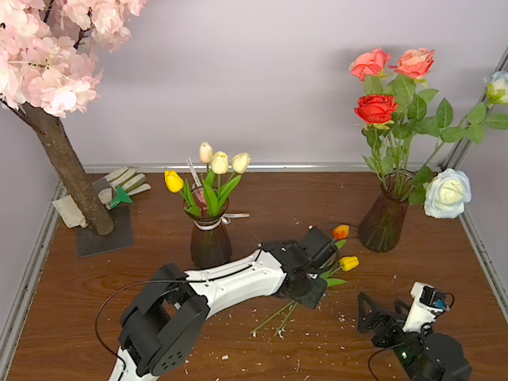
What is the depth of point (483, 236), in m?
1.121
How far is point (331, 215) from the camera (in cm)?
111.1
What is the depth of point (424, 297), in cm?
71.1
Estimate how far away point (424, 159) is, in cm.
88.9
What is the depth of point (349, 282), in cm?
98.4
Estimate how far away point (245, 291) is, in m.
0.605
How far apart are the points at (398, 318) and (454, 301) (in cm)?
9.6
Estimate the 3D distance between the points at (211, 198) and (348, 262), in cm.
38.5
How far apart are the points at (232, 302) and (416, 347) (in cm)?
35.0
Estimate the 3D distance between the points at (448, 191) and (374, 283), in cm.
35.6
